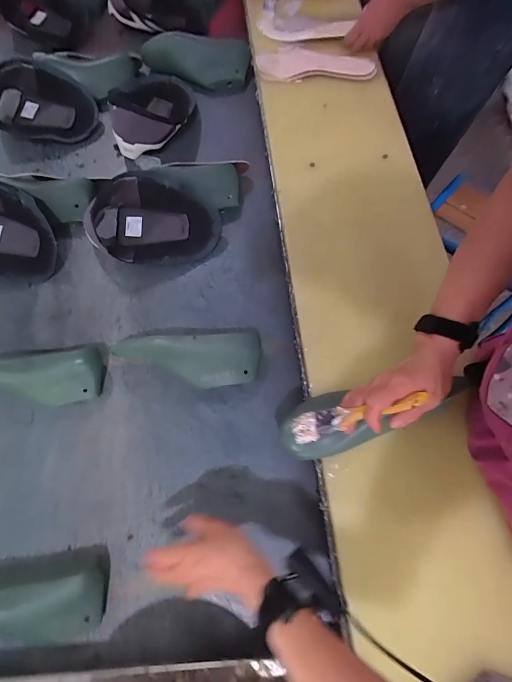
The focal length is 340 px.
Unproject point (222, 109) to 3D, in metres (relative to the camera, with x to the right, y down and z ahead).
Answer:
(-0.082, -0.520, 0.789)

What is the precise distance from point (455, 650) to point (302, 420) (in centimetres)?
33.0

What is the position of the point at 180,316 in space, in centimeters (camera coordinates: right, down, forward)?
(-14.3, -4.2, 62.5)

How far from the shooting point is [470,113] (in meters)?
0.898

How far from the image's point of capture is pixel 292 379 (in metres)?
0.605

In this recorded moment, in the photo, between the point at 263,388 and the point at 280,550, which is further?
the point at 263,388

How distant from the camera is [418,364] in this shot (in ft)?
1.409

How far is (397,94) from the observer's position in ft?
2.525

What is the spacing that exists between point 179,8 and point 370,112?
0.597 metres

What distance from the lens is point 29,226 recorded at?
0.634 metres

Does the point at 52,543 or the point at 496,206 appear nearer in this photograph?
the point at 496,206

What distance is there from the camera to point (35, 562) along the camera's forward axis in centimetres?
46.8

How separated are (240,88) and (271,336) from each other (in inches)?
24.92

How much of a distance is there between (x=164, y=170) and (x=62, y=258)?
0.257m

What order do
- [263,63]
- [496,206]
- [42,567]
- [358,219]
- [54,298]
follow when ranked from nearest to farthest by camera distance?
1. [496,206]
2. [42,567]
3. [54,298]
4. [358,219]
5. [263,63]

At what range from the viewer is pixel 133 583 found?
1.574 ft

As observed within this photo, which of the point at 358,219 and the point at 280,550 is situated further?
the point at 358,219

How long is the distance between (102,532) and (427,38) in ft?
3.804

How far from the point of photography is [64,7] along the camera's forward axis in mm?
825

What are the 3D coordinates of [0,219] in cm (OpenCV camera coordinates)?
(-50.7, -23.8, 63.8)

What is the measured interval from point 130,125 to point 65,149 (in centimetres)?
19.4

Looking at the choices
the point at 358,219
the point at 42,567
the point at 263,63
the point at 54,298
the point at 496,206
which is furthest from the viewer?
the point at 263,63

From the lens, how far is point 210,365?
557mm
